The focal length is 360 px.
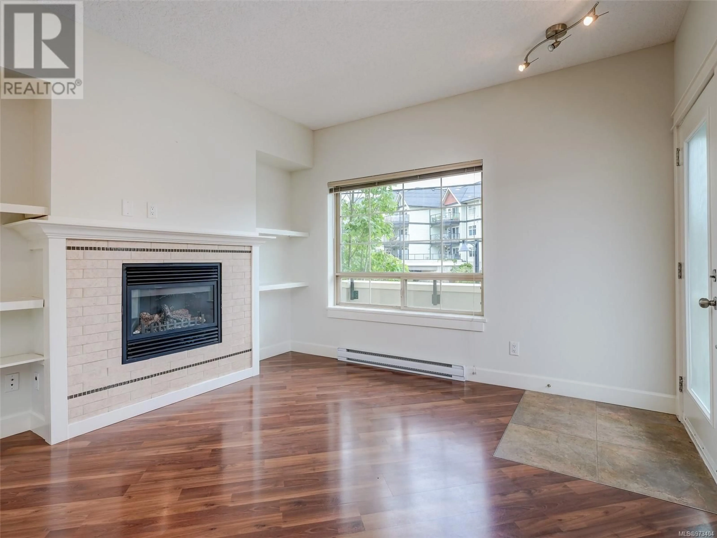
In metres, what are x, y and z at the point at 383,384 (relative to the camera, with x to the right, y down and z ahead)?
(0.24, 1.08, 3.36)

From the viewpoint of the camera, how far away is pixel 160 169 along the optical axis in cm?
289

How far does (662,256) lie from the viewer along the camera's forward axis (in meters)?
2.68

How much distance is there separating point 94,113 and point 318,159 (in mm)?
2328

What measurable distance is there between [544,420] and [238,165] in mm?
3398

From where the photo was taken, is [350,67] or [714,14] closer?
[714,14]

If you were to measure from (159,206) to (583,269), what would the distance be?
11.4 feet

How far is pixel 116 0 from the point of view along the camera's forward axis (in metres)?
2.20

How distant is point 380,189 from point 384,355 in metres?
1.83

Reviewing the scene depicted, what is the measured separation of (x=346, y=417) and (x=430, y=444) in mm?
664

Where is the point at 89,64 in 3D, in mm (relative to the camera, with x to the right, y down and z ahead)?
(-1836, -1395, 2459)

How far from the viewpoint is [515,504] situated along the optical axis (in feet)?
5.56

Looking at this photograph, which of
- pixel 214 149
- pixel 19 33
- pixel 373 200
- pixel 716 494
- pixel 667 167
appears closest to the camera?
pixel 716 494

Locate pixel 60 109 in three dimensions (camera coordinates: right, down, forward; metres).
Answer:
(-1.93, -1.04, 2.33)

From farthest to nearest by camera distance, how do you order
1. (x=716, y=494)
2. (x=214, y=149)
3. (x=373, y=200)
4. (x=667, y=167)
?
(x=373, y=200)
(x=214, y=149)
(x=667, y=167)
(x=716, y=494)

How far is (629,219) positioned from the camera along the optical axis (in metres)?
2.79

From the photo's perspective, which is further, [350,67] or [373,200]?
[373,200]

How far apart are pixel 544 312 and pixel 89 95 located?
384 cm

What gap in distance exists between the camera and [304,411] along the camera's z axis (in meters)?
2.73

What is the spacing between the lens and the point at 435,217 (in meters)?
3.73

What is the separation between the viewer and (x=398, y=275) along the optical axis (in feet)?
13.0

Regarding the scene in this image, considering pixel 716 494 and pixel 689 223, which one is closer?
pixel 716 494

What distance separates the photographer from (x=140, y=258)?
2719 mm
